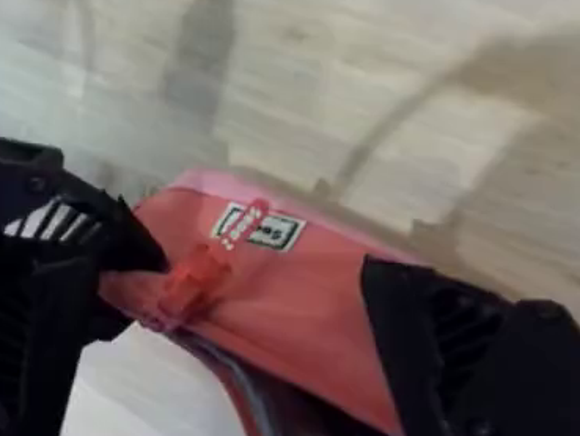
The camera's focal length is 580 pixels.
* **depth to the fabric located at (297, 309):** 0.218 m
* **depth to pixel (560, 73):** 0.248 m
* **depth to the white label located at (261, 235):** 0.238 m
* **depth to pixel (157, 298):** 0.202 m
